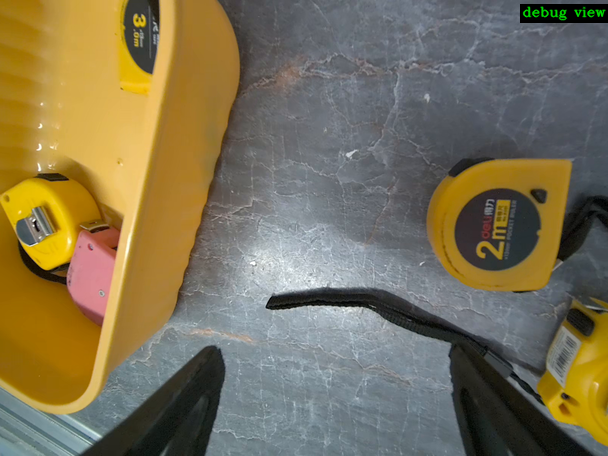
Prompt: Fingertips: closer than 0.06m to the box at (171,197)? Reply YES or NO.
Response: NO

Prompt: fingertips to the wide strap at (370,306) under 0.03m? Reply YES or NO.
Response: NO

